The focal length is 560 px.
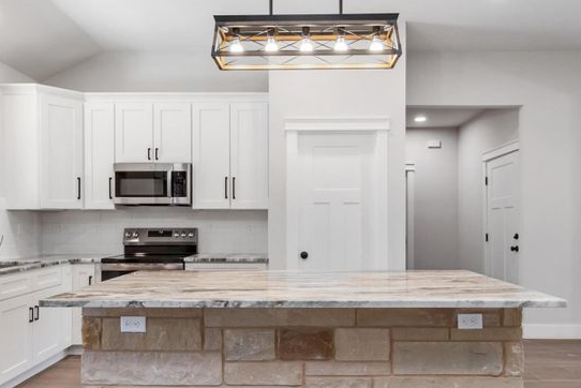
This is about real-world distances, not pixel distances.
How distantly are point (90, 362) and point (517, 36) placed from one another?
4557 millimetres

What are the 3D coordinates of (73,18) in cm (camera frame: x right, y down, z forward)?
(-179, -144, 475)

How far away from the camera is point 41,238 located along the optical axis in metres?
5.41

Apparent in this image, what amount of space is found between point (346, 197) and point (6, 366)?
2.88 m

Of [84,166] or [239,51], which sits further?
[84,166]

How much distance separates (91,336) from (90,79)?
12.7 ft

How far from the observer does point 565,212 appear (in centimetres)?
546

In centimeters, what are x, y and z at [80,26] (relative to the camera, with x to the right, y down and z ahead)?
(-180, -143, 492)

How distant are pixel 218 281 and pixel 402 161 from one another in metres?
2.52

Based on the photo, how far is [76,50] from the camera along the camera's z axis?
5374mm

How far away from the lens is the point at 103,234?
17.8ft

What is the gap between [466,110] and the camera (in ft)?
22.8

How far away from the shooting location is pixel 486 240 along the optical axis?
6.92m

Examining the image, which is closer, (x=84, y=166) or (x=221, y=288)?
(x=221, y=288)

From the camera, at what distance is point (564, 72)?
18.2 feet

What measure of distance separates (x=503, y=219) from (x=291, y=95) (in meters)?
3.03

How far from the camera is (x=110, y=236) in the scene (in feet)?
17.8

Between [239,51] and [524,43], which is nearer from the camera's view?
[239,51]

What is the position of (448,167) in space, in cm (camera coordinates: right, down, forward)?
(234, -38, 832)

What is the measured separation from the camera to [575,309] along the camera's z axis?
17.7ft

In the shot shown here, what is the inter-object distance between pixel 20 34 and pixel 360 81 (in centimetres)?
282
